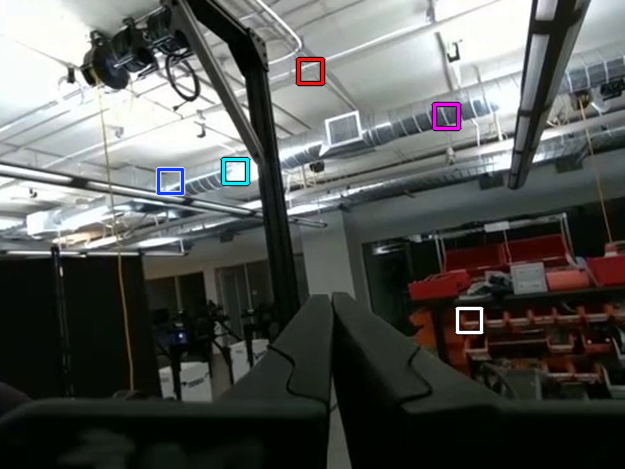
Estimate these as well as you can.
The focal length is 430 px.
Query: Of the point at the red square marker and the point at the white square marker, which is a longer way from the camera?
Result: Farther: the point at the red square marker
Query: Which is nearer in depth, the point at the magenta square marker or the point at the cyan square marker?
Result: It's the point at the magenta square marker.
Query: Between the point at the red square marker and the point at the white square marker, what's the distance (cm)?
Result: It comes to 207 cm.
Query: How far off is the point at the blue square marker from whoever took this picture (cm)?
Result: It's roughly 470 cm from the lens.
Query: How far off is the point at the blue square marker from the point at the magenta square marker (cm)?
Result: ~291 cm
